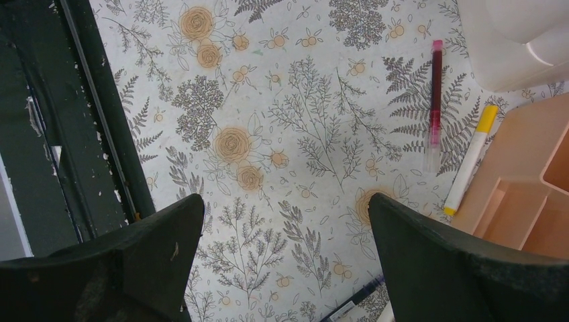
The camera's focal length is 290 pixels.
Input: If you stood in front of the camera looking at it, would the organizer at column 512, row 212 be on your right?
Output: no
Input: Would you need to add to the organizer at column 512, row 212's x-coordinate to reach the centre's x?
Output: no
